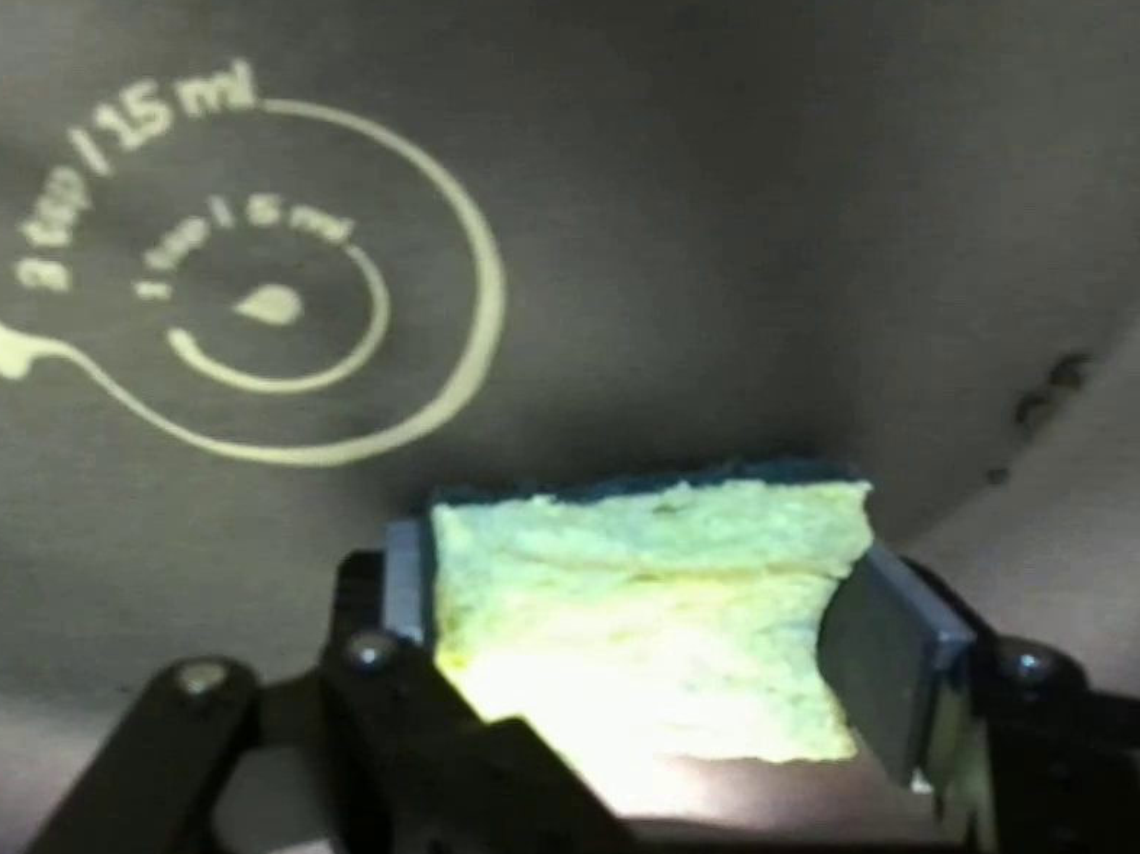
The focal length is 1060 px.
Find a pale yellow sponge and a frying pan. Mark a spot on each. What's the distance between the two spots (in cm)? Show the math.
Pale yellow sponge: at (630, 605), depth ≈ 15.5 cm
Frying pan: at (881, 202), depth ≈ 12.9 cm
Offset across the image ≈ 5.8 cm
Depth offset = 15.5 - 12.9 = 2.6 cm
Straight-line distance = √(offset across the image² + depth offset²) = √(5.8² + 2.6²) = 6.4 cm
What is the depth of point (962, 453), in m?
0.16
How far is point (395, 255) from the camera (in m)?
0.13
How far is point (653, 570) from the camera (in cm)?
15.3
